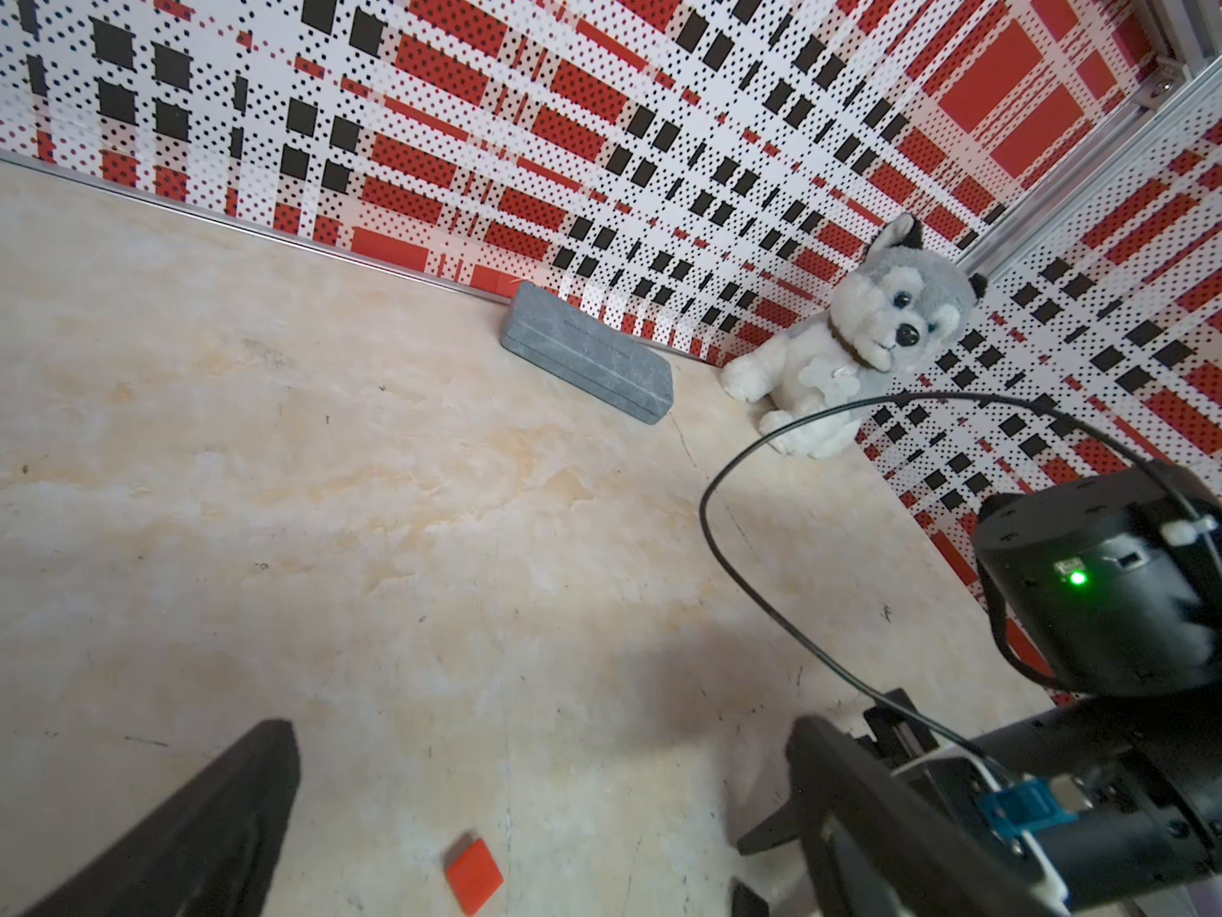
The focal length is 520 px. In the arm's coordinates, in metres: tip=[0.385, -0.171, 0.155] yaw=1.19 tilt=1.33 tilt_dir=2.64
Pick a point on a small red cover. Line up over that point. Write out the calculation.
Small red cover: at (472, 876)
Going straight down, the gripper lands at: (355, 896)
Gap right in the image ≈ 0.042 m
Gap up in the image ≈ 0.008 m
Image right, in the arm's axes = (cos(yaw), sin(yaw)) = (cos(1.19), sin(1.19)) = (0.372, 0.928)
Image up, in the arm's axes = (-sin(yaw), cos(yaw)) = (-0.928, 0.372)
Move = gap right × image right + gap up × image up = 0.042 × (0.372, 0.928) + 0.008 × (-0.928, 0.372) = (0.008, 0.042) m
Target = tip + move = (0.385, -0.171) + (0.008, 0.042) = (0.393, -0.129) m
Distance to move = √(0.008² + 0.042²) = 0.043 m
Lined up already (within 0.02 m)? 0.043 ≥ 0.02, so no
